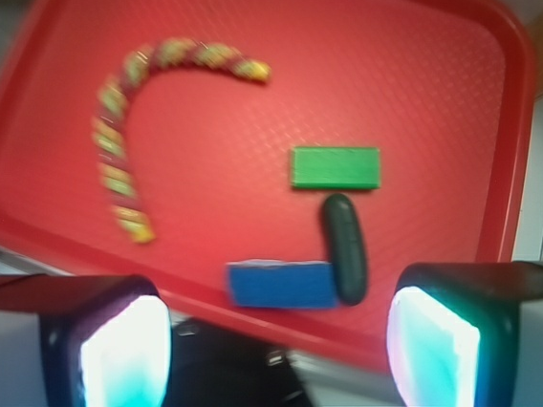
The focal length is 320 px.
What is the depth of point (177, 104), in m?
0.237
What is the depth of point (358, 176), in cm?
21.9
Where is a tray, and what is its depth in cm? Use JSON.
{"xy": [397, 60], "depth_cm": 24.4}
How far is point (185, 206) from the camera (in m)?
0.227
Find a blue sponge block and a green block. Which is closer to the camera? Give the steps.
Blue sponge block: at (261, 283), depth ≈ 20.0 cm
Green block: at (318, 167), depth ≈ 22.0 cm
Compare the depths: 20.0 < 22.0
Closer: blue sponge block
